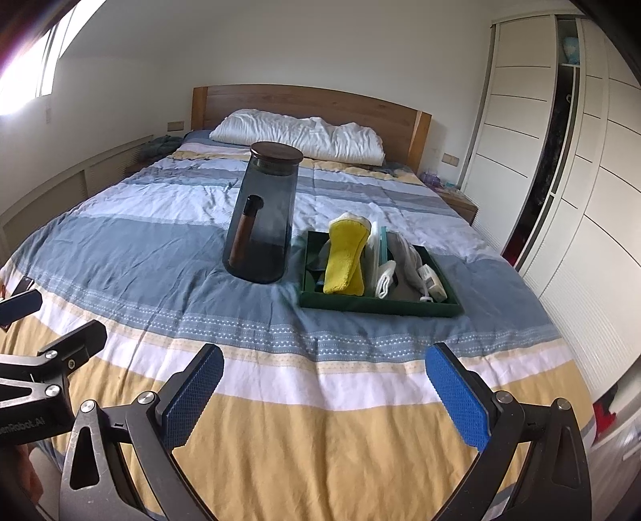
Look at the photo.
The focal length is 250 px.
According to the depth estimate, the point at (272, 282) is 0.5m from the camera.
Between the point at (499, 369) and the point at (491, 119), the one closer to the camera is the point at (499, 369).
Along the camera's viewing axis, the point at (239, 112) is 1.3m out.
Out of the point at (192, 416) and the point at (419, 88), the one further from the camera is the point at (419, 88).
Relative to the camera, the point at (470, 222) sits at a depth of 1.7m.
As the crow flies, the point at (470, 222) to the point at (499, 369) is 1.7m.
